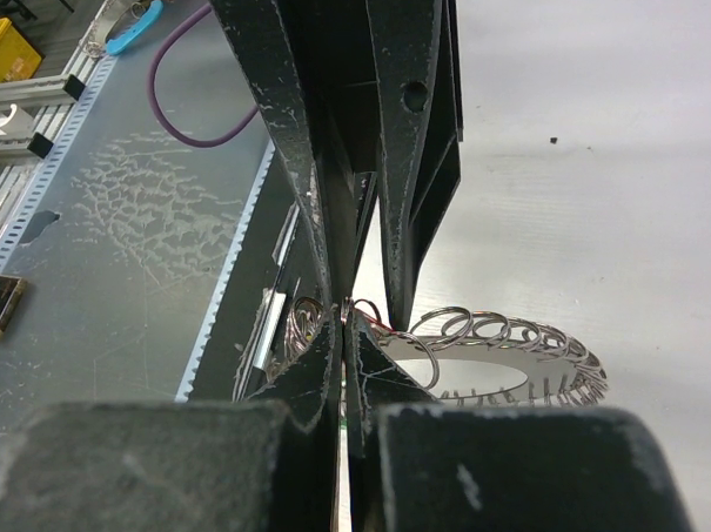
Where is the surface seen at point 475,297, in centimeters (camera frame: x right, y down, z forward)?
(9.4, 2.5, 35.9)

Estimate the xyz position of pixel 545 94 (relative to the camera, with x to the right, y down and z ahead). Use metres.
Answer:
(0.172, -0.155, 0.414)

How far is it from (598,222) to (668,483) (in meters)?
0.362

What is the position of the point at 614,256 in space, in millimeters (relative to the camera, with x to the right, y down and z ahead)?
(190, -7, 336)

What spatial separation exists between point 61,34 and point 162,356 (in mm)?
2987

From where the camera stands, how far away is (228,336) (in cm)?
41.6

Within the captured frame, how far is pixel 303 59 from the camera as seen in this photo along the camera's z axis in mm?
147

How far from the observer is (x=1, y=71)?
238.8cm

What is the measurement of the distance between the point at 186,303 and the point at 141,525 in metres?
0.446

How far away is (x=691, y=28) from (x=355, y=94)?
396mm

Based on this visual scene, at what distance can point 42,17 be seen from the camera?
2.780m

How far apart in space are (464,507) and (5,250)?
72.1 centimetres

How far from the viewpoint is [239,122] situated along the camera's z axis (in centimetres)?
53.4

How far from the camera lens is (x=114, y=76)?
0.671 m

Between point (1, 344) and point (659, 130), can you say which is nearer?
point (659, 130)

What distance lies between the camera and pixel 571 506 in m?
0.030

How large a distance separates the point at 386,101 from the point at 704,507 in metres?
0.295

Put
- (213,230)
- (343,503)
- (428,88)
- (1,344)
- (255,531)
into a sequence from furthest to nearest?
(1,344)
(213,230)
(428,88)
(343,503)
(255,531)

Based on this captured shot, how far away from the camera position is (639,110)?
0.377 meters

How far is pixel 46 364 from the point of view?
18.74 inches

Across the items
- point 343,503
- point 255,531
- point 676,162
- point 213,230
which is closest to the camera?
point 255,531

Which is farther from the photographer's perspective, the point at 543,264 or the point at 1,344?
the point at 1,344

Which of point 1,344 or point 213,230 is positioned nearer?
point 213,230
